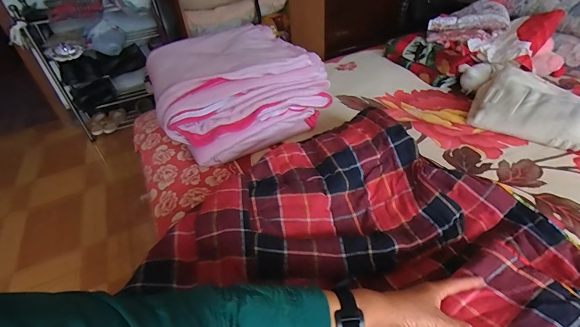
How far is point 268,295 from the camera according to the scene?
1.134 feet

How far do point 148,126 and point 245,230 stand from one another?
0.670 metres

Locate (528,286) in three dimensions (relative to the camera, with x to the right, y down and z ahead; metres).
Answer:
(0.325, 0.168, 0.417)

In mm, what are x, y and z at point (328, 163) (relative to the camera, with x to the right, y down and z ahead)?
(80, 0, 639)

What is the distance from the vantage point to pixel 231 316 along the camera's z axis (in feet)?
1.037

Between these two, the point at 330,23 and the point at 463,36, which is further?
the point at 330,23

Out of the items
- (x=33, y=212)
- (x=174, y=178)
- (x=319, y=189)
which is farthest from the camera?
(x=33, y=212)

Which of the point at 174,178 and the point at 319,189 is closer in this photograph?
the point at 319,189

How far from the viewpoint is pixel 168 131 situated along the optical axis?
2.357ft

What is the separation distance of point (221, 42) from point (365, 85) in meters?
0.540

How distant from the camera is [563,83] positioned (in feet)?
3.475

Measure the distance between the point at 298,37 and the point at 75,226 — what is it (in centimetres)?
150.0

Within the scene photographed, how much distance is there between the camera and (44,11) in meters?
1.230

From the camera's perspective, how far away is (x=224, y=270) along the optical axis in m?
0.506

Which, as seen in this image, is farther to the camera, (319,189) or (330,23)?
(330,23)

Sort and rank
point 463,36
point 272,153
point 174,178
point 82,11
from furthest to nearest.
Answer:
1. point 82,11
2. point 463,36
3. point 174,178
4. point 272,153

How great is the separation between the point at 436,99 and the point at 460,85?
137mm

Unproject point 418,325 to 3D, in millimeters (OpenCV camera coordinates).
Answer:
(157, 197, 373)

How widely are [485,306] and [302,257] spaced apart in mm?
262

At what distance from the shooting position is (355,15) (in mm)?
1734

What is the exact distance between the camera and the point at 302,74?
794 mm

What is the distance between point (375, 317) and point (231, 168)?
546 millimetres

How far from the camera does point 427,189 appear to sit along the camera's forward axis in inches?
22.40
